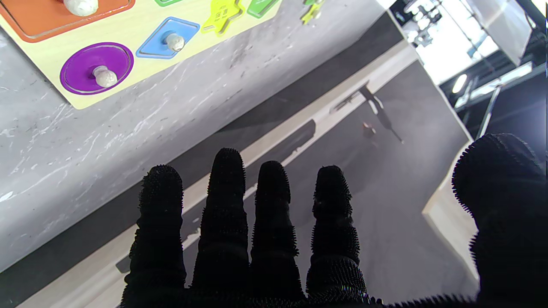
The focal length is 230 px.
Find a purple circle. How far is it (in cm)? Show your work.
Pixel: (96, 68)
Opposite edges: (62, 85), (130, 51)
Apparent size = sqrt((130 - 62)^2 + (85 - 51)^2) = 76 px
Physical size: about 4.9 cm
Distance = focal length * physical size / apparent size = 230 * 4.9 / 76 = 14.8 cm
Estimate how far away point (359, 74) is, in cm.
86.4
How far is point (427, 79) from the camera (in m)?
1.039
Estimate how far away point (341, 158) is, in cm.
72.9
